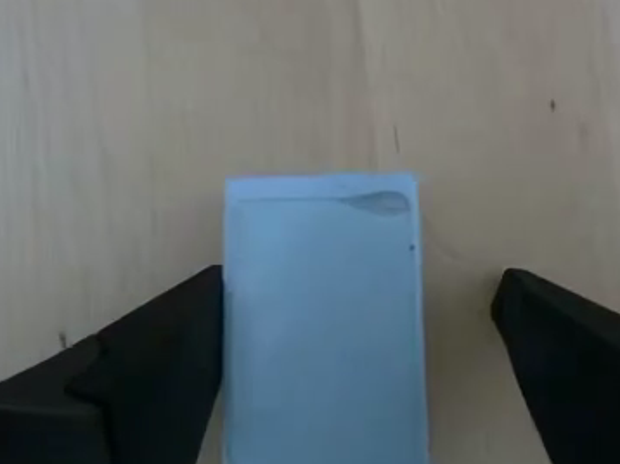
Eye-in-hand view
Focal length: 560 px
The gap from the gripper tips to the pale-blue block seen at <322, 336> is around 2.0 centimetres.
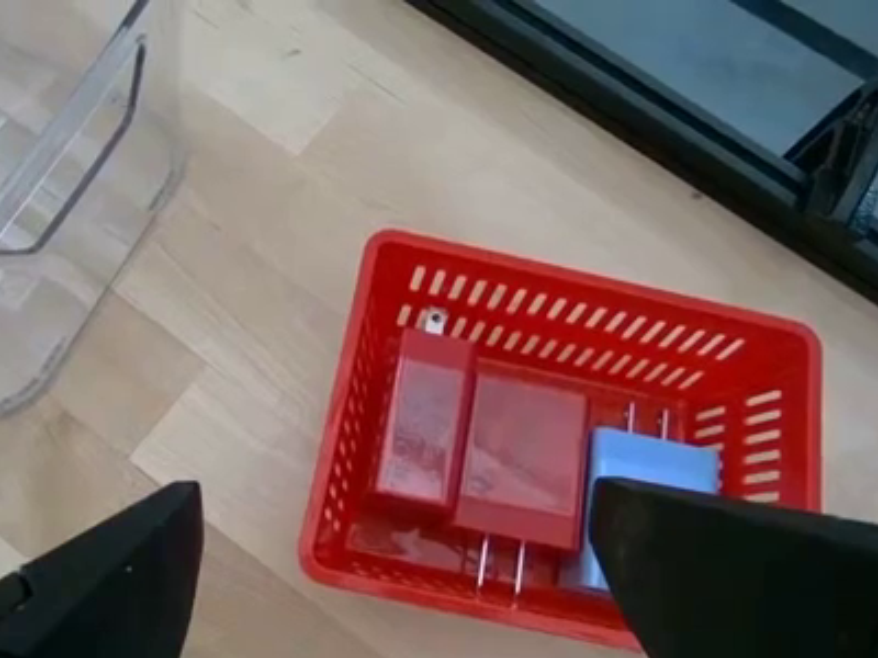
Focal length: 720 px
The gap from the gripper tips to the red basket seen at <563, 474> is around 14.8 centimetres.
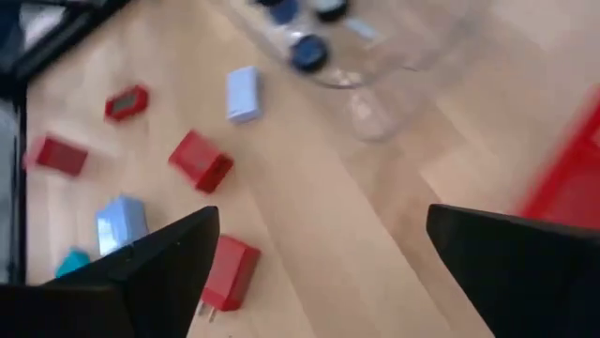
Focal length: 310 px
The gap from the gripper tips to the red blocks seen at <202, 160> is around 22.9 centimetres.
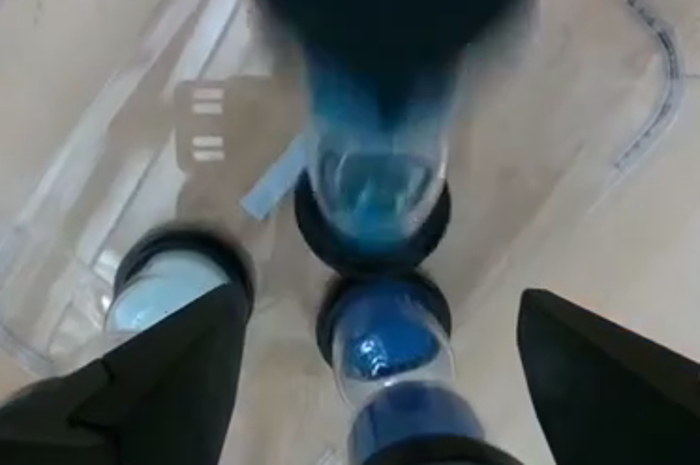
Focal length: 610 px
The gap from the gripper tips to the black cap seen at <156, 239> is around 11.2 centimetres.
